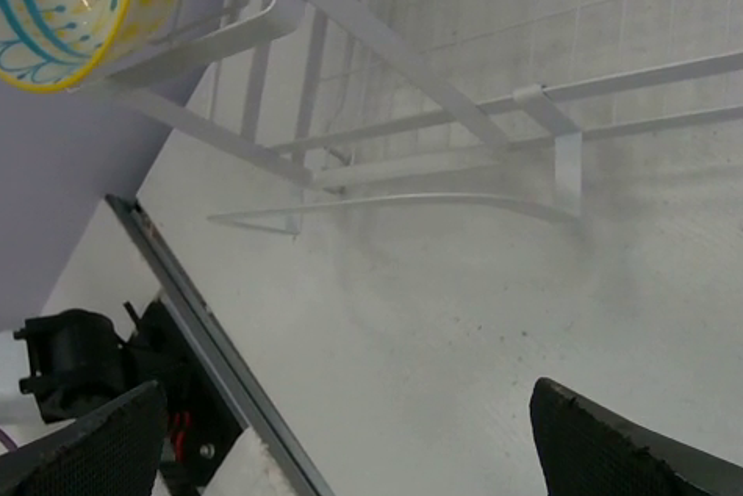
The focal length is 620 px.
Operator: What is the lateral distance, with direction, from the gripper tips to the white dish rack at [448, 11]? Roughly is fine.
Robot: From here, 7 centimetres right.
Operator: distance from camera to the white dish rack? Roughly is fine.
Robot: I'd say 47 centimetres.
